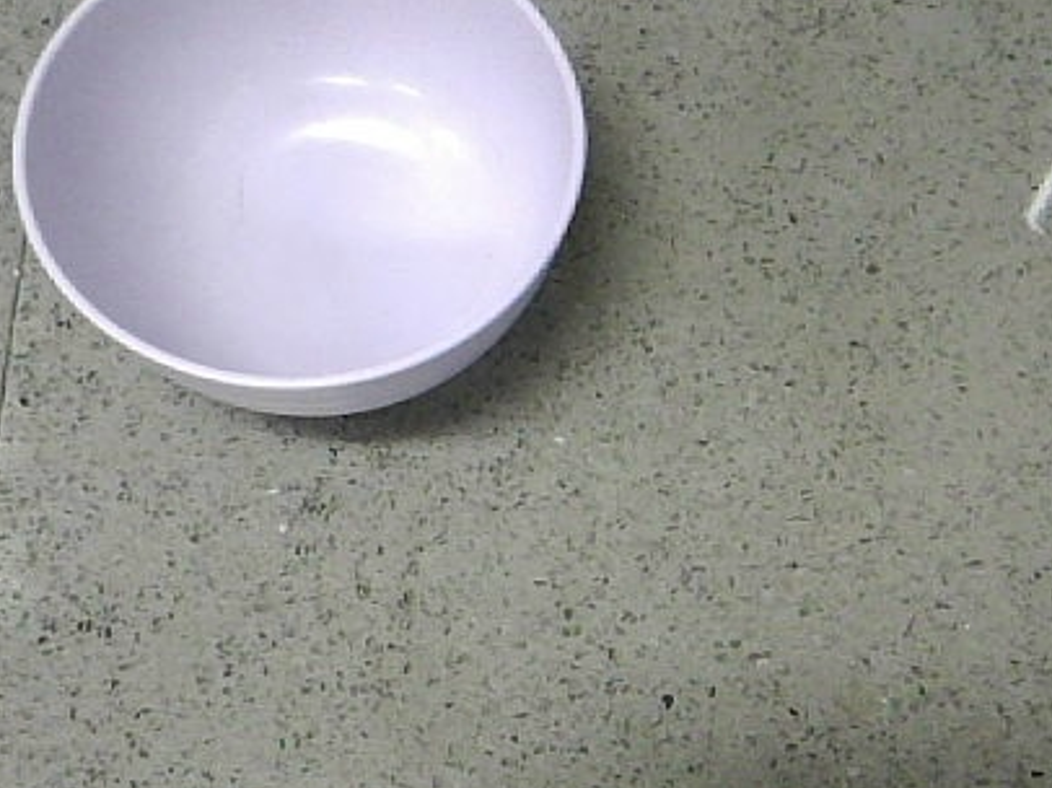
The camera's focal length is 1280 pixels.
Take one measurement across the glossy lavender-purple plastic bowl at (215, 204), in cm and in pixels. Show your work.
Real span: about 12.7 cm
Endpoints: (16, 204), (576, 204)
Span in the image = 576 - 16 = 560 px
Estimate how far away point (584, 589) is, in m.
0.327
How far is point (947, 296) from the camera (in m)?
0.358
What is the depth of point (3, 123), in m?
0.369
